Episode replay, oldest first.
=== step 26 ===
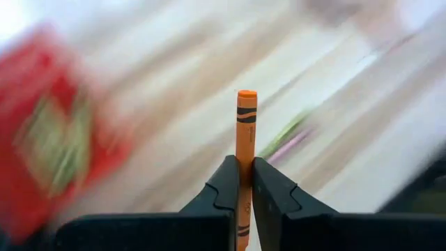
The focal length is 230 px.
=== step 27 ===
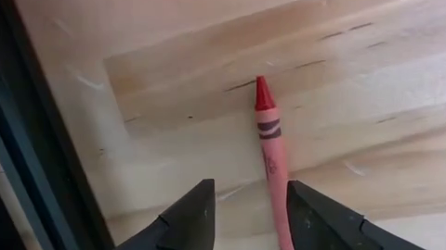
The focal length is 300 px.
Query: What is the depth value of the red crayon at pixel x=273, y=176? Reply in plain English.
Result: It's about 12.3 cm away.
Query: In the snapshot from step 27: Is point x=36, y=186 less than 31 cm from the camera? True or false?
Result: true
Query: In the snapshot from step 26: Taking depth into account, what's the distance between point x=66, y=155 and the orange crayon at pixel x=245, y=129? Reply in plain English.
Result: About 25.0 cm, straight-line.
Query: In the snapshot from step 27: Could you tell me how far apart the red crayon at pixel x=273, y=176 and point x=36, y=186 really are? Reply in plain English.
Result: roughly 10.6 cm
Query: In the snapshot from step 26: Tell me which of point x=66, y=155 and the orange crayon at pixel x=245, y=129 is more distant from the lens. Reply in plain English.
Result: Point x=66, y=155 is farther.
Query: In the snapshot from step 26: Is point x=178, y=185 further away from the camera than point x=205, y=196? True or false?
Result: true
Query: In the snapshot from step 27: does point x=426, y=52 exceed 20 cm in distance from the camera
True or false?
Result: false
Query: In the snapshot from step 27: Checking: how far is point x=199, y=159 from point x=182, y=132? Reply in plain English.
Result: They're about 1.4 cm apart.
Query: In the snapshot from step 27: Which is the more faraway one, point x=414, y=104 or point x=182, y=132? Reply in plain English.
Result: That's point x=182, y=132.
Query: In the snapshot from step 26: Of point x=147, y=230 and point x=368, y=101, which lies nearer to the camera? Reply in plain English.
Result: I'd say point x=147, y=230.
